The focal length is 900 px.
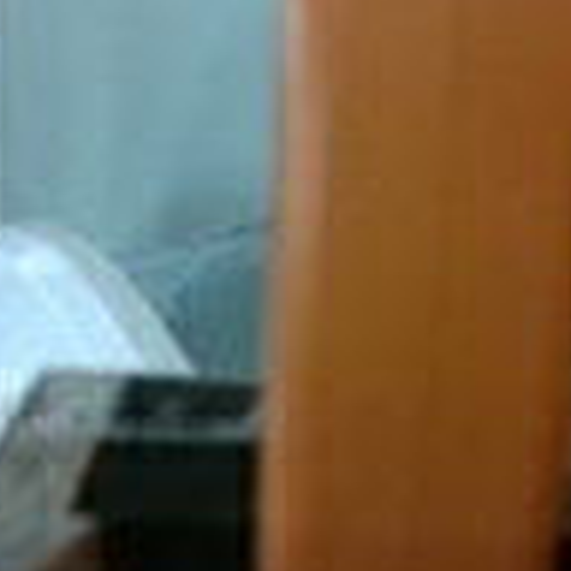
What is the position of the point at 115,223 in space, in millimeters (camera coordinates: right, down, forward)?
(-73, -27, 399)

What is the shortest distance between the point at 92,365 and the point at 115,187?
21.7cm

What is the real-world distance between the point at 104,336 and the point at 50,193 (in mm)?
280

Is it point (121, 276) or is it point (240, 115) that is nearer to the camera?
point (121, 276)

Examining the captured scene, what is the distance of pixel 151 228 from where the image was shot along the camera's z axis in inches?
14.64

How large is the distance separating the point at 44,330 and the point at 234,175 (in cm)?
10.3

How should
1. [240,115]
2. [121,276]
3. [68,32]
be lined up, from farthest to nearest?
[68,32]
[240,115]
[121,276]

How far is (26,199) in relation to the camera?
1.591 ft

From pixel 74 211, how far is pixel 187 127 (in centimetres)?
11.7

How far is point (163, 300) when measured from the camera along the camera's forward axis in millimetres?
255

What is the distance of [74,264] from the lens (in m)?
0.21

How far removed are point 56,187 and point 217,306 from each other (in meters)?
0.21

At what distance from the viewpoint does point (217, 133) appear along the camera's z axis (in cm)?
32.3

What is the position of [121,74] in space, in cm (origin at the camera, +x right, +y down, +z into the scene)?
(-6.6, -8.6, 38.0)

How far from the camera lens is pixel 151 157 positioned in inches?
14.37

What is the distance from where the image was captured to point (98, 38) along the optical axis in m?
0.39

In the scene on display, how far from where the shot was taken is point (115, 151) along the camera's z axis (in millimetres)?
391

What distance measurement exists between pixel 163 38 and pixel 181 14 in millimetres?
16

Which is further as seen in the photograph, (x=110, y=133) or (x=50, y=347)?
(x=110, y=133)

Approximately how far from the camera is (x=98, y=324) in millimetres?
197

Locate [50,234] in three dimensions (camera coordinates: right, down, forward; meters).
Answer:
(-0.058, -0.012, 0.230)

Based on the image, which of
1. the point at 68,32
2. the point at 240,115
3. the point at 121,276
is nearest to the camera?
the point at 121,276

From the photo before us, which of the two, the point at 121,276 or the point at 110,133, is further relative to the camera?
the point at 110,133
